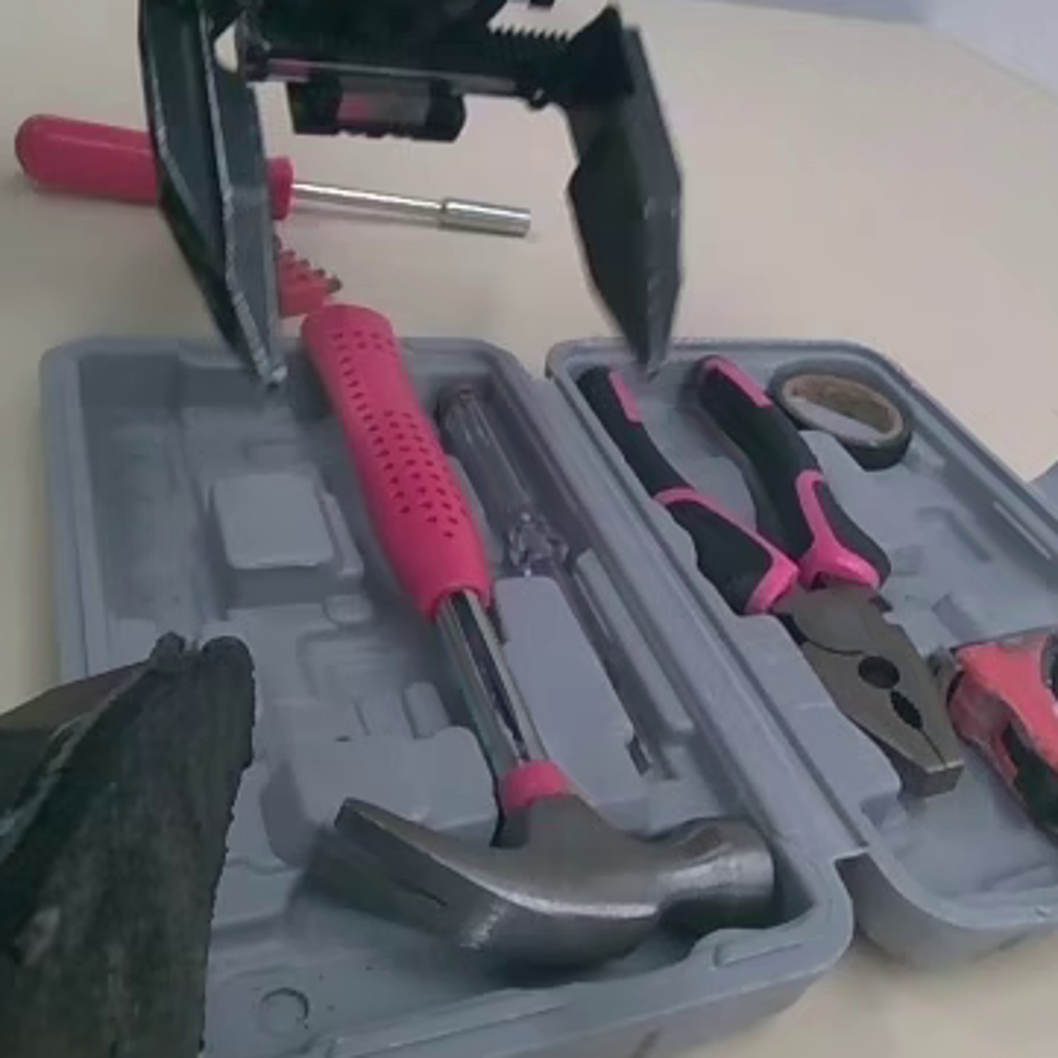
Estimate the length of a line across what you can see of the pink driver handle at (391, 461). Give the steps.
Actual span ≈ 1.9 cm
Edge pixels: (357, 475), (436, 443)
Span in pixels = √((436 − 357)² + (475 − 443)²) = 85 px
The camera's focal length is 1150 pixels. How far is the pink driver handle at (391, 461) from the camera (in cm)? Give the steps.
Distance from the camera = focal length × actual span / span in pixels = 1150 × 1.9 / 85 = 25.7 cm
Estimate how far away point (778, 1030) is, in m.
0.189
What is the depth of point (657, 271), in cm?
24.8
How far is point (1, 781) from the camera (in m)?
0.066
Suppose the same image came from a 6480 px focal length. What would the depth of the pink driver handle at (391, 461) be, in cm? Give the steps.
Distance from the camera = focal length × actual span / span in pixels = 6480 × 1.9 / 85 = 144.8 cm
